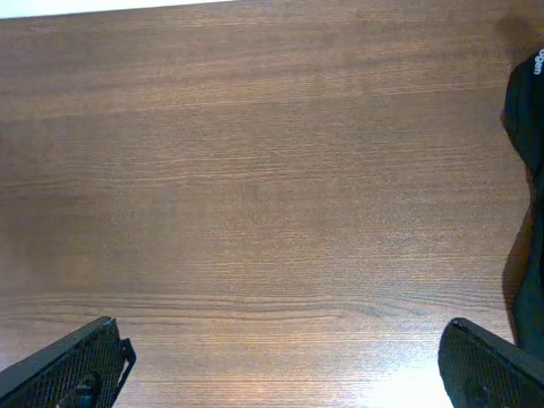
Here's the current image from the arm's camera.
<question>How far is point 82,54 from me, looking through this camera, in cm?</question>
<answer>51.1 centimetres</answer>
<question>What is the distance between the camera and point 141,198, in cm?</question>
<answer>47.8 centimetres</answer>
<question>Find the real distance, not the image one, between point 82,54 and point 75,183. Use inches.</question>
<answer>7.1 inches</answer>
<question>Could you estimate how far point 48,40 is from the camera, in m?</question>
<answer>0.517 metres</answer>
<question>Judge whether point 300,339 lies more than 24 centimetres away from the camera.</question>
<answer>Yes</answer>
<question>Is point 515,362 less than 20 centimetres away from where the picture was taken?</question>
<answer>Yes</answer>
